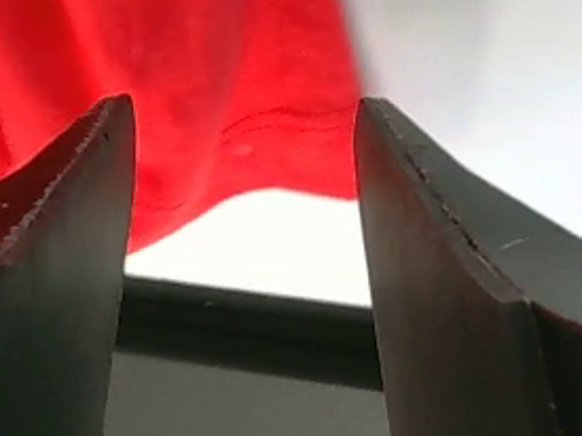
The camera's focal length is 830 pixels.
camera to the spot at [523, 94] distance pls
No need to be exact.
about 18 cm

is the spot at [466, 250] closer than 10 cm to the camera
yes

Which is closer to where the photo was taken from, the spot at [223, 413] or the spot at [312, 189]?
the spot at [312, 189]

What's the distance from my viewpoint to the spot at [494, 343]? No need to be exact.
about 7 cm

